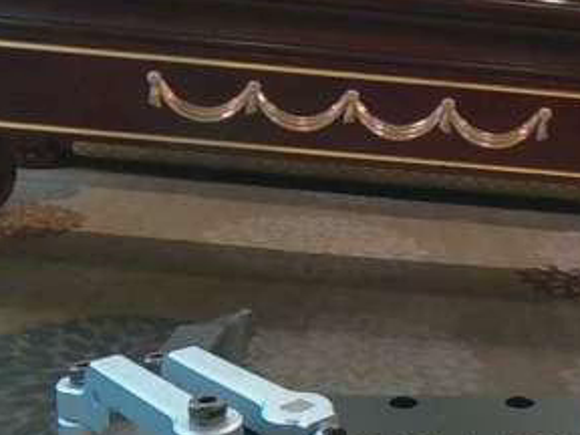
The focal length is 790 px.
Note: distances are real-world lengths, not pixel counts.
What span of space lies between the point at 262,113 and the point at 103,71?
18.3cm

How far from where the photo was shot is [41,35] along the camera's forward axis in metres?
0.91

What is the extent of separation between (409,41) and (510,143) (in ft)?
0.54

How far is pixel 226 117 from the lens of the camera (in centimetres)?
90.8

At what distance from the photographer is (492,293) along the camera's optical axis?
1.43 metres

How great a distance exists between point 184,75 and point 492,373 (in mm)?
583

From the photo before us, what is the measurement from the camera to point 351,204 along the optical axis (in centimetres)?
201.9

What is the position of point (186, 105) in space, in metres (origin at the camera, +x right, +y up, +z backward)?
(-0.115, 0.128, -0.911)

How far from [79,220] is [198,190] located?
1.308ft

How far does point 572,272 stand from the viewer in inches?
61.42

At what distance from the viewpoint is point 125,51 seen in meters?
0.90

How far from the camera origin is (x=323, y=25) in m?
0.87

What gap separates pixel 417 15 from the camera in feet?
2.75

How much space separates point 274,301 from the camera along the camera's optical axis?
4.365 feet

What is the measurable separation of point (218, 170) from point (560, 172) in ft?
4.53

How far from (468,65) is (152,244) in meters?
0.90

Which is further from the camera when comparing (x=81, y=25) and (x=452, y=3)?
(x=81, y=25)

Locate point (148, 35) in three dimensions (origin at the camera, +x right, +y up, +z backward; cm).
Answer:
(-15.6, 20.5, -89.4)

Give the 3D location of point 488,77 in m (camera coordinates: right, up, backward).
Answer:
(0.223, 0.158, -0.861)
